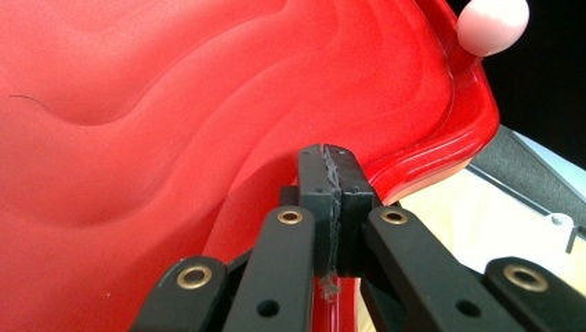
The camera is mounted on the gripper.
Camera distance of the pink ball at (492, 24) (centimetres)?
13.9 centimetres.
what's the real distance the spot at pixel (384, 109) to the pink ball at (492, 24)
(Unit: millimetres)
64 millimetres.
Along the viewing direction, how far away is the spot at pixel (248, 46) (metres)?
0.118 metres.
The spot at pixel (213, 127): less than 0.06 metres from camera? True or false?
False.
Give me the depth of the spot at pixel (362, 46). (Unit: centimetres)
14.6 centimetres.
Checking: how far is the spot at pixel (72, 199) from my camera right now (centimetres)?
8.1 centimetres.
